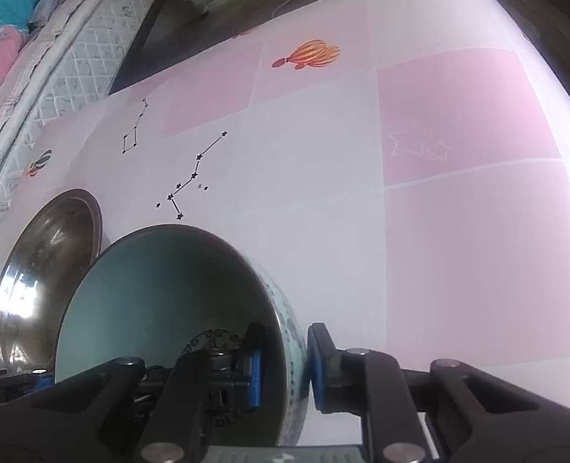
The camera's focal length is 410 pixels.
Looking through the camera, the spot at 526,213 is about 17cm away.
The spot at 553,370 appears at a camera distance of 13cm.
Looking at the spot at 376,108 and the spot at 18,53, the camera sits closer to the spot at 376,108.
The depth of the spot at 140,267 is 15cm.
